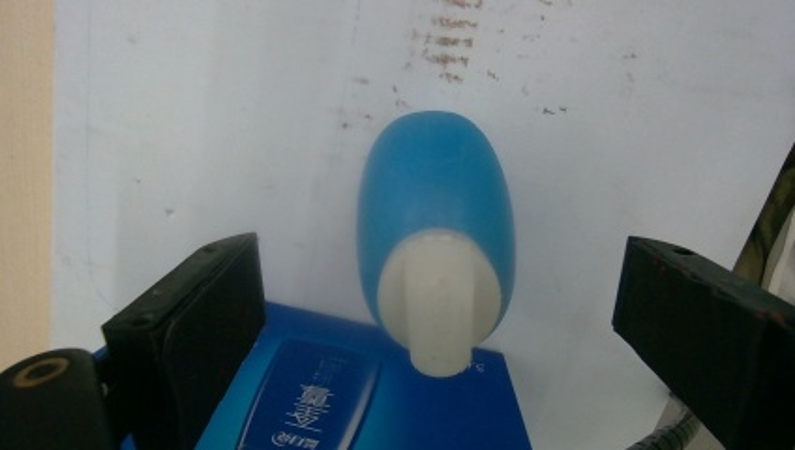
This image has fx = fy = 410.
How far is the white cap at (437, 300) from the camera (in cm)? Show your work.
Real span ~ 3.2 cm
Opposite edges: (391, 336), (488, 262)
Span in pixels = sqrt((488 - 391)**2 + (336 - 262)**2) = 122 px
Distance = focal length * real span / span in pixels = 410 * 3.2 / 122 = 10.8 cm
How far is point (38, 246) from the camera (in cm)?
33.2
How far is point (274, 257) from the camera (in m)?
0.310
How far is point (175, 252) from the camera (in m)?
0.315
